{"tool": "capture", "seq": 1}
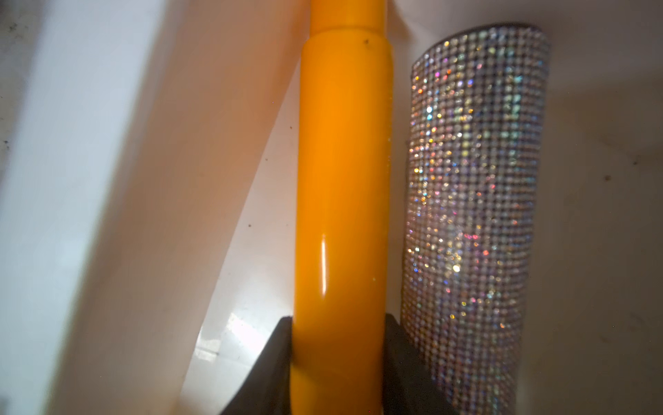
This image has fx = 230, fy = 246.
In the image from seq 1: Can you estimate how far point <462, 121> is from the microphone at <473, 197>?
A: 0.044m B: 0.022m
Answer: B
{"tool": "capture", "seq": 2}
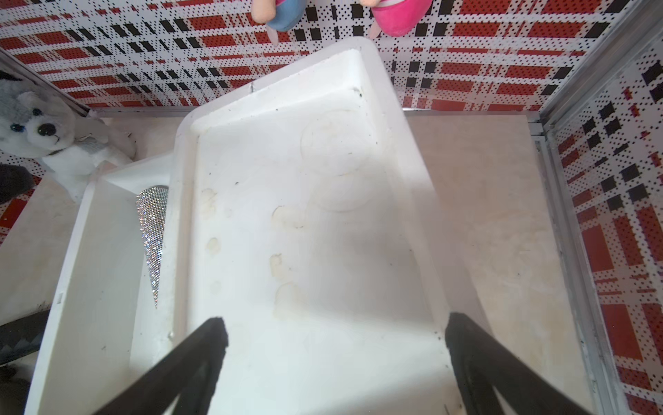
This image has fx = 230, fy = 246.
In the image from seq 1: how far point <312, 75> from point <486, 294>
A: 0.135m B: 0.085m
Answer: B
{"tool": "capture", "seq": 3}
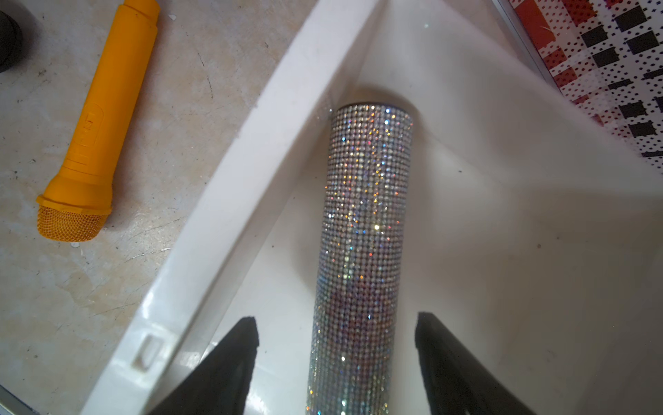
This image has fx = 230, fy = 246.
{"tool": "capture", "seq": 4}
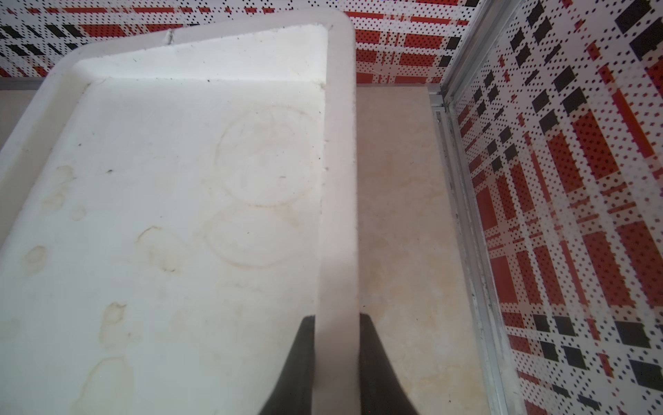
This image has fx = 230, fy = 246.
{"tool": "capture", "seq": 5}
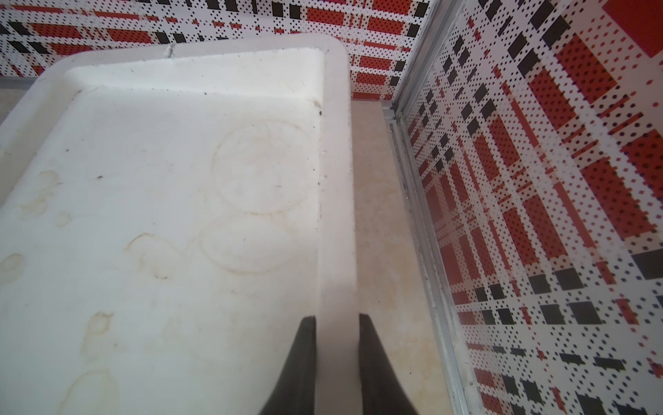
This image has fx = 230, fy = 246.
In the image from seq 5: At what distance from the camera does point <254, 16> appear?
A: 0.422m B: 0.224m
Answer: A
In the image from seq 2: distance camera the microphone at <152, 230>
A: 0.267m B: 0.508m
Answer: A
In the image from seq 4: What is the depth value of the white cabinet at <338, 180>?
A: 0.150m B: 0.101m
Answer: B
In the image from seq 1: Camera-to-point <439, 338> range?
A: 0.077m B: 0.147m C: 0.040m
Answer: A
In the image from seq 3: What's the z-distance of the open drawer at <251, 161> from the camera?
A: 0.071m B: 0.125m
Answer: A
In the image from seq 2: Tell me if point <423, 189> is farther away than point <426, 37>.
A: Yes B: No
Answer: B
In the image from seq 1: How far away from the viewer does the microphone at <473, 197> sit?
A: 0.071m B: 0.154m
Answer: A
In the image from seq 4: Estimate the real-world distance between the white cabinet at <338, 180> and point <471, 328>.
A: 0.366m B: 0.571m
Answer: A
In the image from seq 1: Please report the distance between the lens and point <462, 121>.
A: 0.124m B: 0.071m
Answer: B
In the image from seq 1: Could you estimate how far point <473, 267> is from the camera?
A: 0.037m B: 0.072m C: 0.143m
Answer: B
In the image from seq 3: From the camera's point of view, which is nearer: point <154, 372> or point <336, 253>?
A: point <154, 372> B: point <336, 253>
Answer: A
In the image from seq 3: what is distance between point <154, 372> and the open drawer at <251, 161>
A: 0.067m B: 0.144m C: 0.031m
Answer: A
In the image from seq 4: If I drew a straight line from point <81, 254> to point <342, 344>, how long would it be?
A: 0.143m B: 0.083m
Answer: A
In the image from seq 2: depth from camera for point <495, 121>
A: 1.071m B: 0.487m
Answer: B
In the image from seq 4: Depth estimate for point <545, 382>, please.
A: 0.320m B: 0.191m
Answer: A
